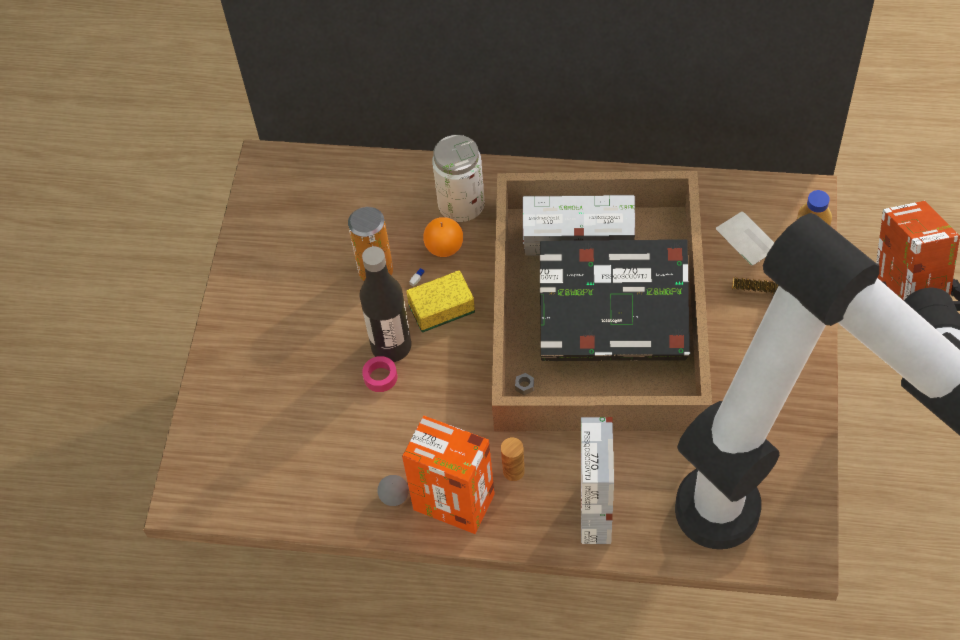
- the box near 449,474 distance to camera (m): 1.93
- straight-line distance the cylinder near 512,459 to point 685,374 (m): 0.30
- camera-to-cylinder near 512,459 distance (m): 2.04
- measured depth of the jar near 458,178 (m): 2.24
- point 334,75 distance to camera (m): 2.42
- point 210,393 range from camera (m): 2.20
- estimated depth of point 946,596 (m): 2.77
